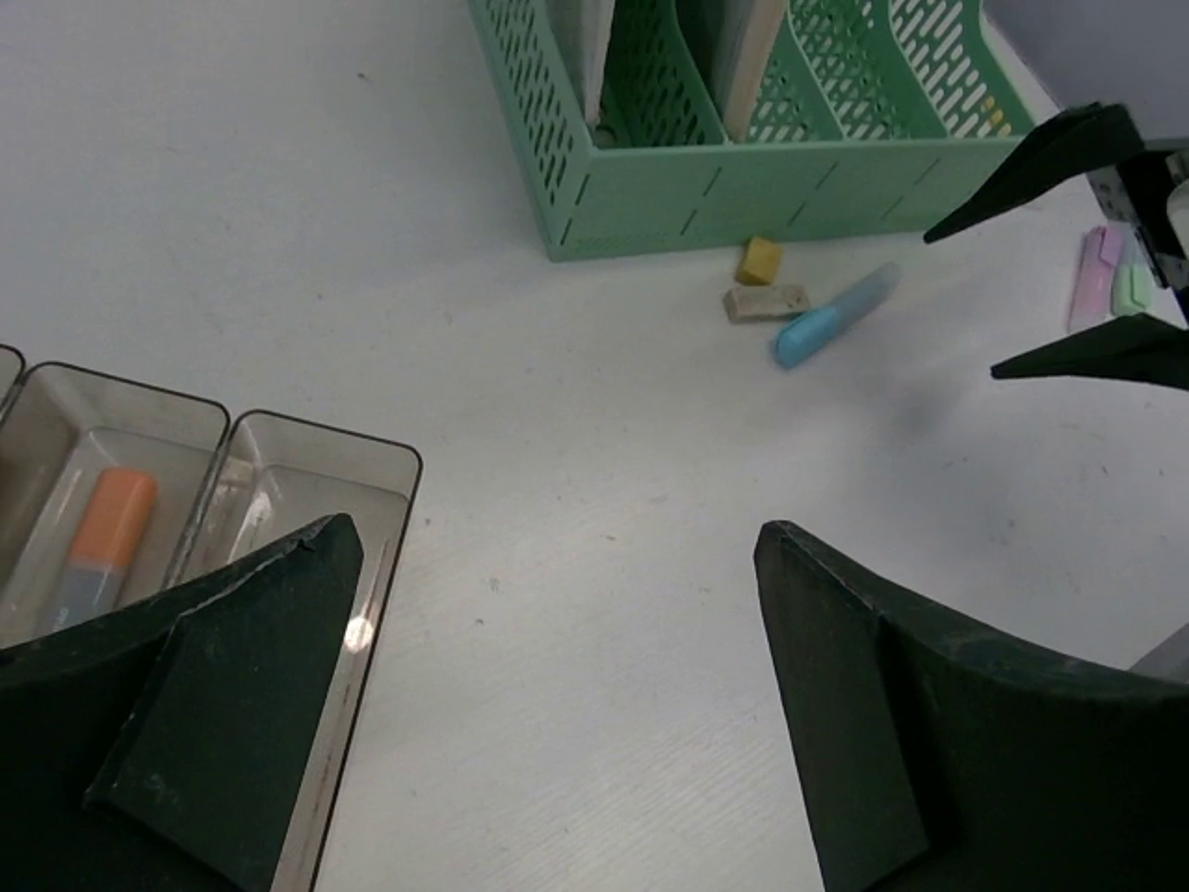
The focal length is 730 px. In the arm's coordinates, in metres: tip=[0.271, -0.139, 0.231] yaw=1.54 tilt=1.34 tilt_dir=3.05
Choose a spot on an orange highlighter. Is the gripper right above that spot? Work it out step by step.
Orange highlighter: at (112, 530)
Spot straight below the gripper: (444, 684)
Offset right in the picture ≈ -0.146 m
Offset up in the picture ≈ 0.052 m
Picture right, in the arm's axes = (cos(yaw), sin(yaw)) = (cos(1.54), sin(1.54)) = (0.031, 1.000)
Picture up, in the arm's axes = (-sin(yaw), cos(yaw)) = (-1.000, 0.031)
Move = offset right · picture right + offset up · picture up = -0.146 · (0.031, 1.000) + 0.052 · (-1.000, 0.031) = (-0.057, -0.144) m
Goal = tip + move = (0.271, -0.139) + (-0.057, -0.144) = (0.214, -0.283) m
Length of the move = √((-0.057)² + (-0.144)²) = 0.155 m
Lined up (within 0.02 m)? 0.155 ≥ 0.02, so no
